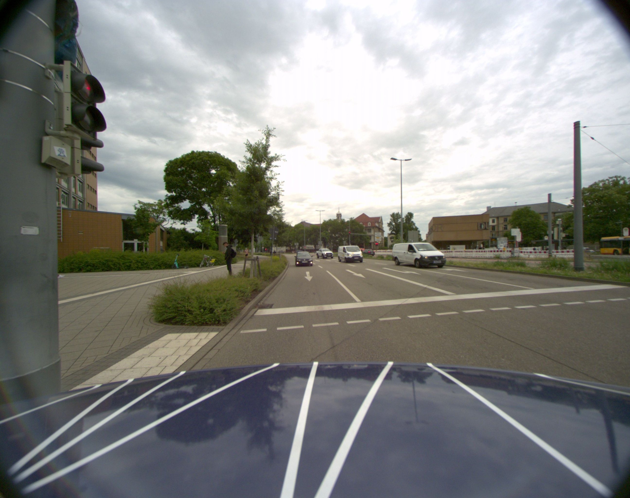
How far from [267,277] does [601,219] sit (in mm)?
94490

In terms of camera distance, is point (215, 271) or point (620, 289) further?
point (215, 271)

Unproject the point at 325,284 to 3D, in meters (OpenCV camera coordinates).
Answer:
(0.41, 1.54, 10.28)

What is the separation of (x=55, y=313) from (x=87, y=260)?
13174 millimetres

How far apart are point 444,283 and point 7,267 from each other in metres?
11.0

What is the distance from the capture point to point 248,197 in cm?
939

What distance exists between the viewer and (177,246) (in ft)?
126

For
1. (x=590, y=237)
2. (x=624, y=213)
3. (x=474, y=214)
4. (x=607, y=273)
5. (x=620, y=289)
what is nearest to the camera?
(x=620, y=289)

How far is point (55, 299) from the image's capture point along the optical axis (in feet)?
22.9

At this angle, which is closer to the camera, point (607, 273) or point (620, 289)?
point (620, 289)

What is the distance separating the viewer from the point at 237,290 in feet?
21.2

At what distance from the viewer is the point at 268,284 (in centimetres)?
1057

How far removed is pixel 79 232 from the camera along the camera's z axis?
1980 centimetres

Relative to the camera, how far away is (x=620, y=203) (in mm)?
56652

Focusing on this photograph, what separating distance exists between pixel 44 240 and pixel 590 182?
111 m

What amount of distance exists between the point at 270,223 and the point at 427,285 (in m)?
7.16

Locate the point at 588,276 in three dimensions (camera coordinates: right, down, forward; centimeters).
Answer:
(1177, 106, 955)

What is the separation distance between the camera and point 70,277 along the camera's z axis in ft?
42.4

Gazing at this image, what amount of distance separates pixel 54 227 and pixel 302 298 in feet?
80.8

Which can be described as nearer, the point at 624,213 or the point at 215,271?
the point at 215,271

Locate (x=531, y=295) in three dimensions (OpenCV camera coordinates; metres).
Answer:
(6.57, 1.33, 6.76)

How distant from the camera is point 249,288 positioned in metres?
7.54

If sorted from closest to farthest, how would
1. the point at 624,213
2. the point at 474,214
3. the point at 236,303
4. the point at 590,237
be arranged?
the point at 236,303 < the point at 474,214 < the point at 624,213 < the point at 590,237
